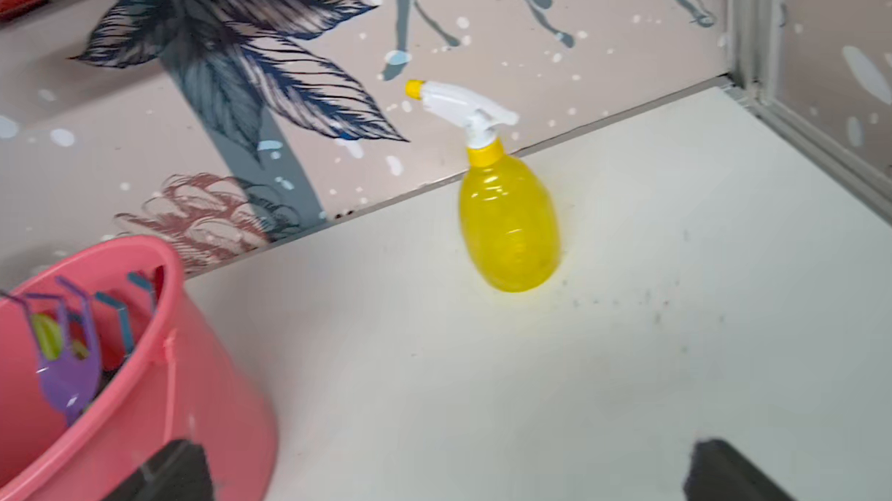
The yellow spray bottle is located thirty-two centimetres from the end effector's fingertips.
